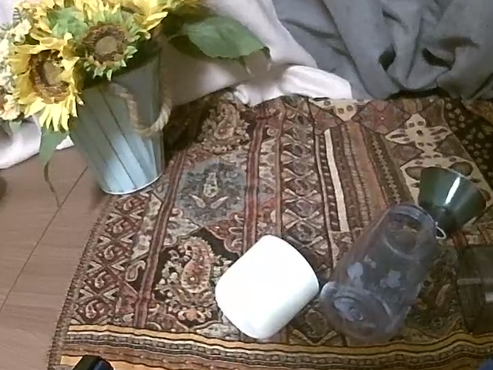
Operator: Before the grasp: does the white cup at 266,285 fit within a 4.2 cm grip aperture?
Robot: no
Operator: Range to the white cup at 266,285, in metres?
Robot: 0.341
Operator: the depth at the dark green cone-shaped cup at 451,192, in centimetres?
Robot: 41.3
